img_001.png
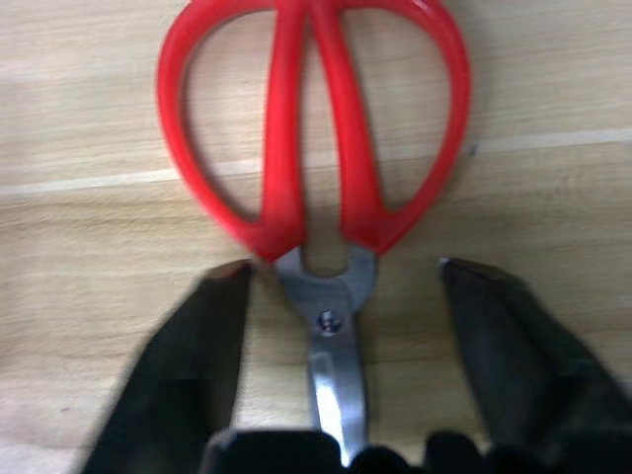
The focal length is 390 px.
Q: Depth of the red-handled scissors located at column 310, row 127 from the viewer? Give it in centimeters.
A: Approx. 11.4 centimeters
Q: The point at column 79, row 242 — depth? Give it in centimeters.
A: Approx. 11.6 centimeters
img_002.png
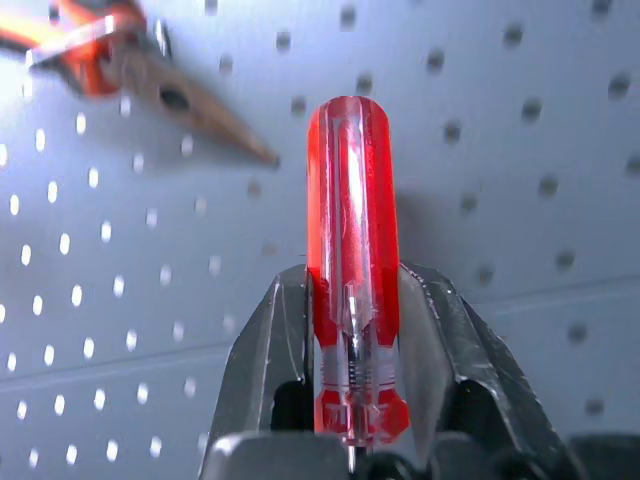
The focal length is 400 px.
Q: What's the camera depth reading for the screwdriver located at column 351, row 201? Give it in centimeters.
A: Approx. 9.6 centimeters
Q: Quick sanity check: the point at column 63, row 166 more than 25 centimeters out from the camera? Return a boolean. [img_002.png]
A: False
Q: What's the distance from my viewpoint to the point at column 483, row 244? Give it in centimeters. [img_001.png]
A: Approx. 10.7 centimeters
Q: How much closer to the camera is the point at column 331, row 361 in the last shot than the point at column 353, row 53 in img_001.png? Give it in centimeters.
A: 2.6 centimeters
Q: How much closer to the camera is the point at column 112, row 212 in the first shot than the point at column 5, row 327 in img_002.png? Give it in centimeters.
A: 5.8 centimeters
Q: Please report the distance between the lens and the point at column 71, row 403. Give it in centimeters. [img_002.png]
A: Approx. 16.8 centimeters
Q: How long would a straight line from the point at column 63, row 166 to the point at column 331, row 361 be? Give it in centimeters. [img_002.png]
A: Approx. 15.0 centimeters
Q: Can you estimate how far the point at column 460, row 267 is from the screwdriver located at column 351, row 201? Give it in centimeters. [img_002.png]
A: Approx. 5.9 centimeters
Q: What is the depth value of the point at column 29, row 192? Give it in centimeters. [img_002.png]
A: Approx. 17.1 centimeters
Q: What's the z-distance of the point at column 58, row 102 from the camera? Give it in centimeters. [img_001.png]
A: Approx. 12.1 centimeters
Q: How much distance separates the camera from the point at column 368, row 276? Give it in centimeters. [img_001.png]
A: Approx. 10.5 centimeters
